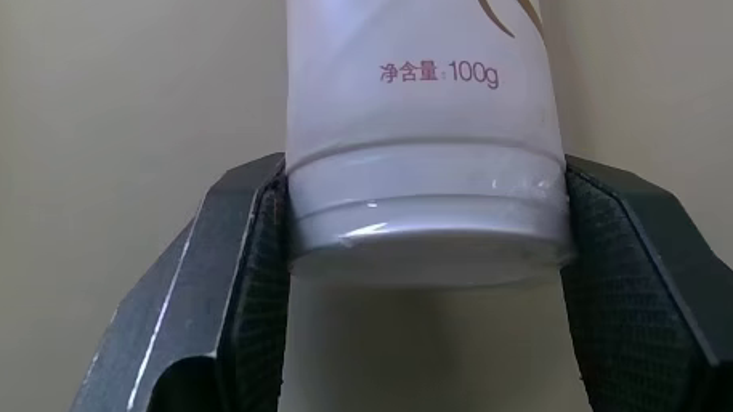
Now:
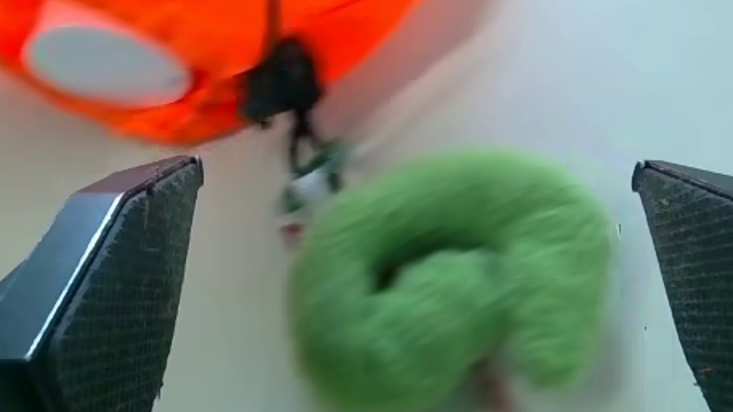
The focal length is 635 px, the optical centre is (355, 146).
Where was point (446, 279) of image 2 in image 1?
out of view
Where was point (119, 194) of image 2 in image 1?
on the gripper
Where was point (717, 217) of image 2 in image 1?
on the gripper
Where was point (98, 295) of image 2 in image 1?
on the gripper
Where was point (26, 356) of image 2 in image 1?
on the gripper
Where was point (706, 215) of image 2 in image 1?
on the gripper
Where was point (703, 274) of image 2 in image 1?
on the gripper
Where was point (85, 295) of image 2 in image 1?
on the gripper
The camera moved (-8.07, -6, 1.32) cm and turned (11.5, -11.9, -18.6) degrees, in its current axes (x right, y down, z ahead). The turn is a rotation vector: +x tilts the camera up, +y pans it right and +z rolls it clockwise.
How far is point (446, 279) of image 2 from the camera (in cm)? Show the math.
Same point in image 1: out of view, so can't triangulate
Estimated depth ~ 12.6 cm
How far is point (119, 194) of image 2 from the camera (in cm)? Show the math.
Same point in image 1: it moves with the camera, so can't triangulate
Estimated depth ~ 7.6 cm
